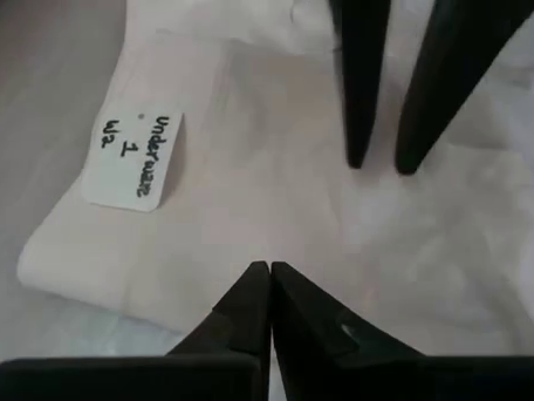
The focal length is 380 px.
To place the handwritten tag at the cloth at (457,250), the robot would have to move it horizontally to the right in the image.
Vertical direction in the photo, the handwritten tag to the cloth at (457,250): down.
